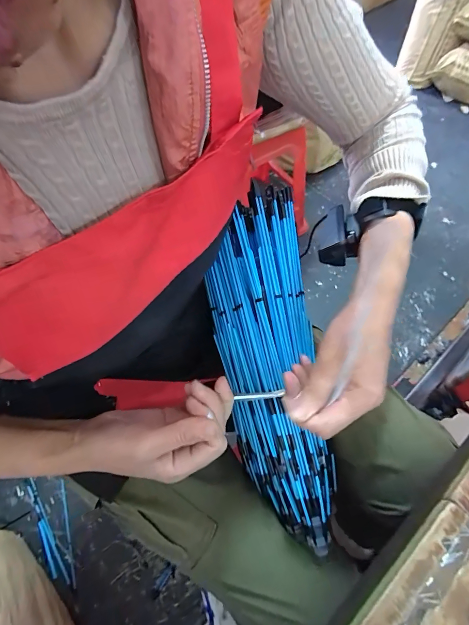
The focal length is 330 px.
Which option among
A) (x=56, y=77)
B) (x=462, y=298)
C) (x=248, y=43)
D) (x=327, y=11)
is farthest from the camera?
(x=462, y=298)

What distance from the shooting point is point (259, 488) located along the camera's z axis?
371 mm

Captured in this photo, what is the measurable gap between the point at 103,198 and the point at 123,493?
32.0 centimetres

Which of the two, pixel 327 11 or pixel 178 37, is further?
pixel 327 11

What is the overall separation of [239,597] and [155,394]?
0.700 feet

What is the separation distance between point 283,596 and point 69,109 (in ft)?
1.320

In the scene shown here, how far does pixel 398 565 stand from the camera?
23.6 cm

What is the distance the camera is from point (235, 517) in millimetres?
339

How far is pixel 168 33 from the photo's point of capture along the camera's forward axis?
15.4 centimetres

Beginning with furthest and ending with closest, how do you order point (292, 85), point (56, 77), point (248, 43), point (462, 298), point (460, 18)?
point (460, 18), point (462, 298), point (292, 85), point (248, 43), point (56, 77)

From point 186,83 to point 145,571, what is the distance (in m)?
1.112

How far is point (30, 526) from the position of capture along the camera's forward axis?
940 millimetres

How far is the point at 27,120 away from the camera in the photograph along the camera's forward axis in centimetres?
14.3

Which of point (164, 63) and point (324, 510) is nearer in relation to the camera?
point (164, 63)

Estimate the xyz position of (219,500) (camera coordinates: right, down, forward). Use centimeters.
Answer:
(-1.6, 20.1, 35.2)

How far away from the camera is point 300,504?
316 millimetres

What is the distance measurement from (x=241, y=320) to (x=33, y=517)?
1.031 meters

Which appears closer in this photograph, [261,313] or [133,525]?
[261,313]

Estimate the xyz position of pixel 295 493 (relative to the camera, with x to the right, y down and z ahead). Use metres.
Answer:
(0.059, 0.175, 0.319)

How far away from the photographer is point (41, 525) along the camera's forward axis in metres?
0.943

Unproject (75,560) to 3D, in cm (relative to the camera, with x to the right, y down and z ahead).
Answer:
(-43.5, 67.9, 90.1)

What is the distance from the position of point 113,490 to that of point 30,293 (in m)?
0.265

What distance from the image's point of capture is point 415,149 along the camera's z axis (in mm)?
327
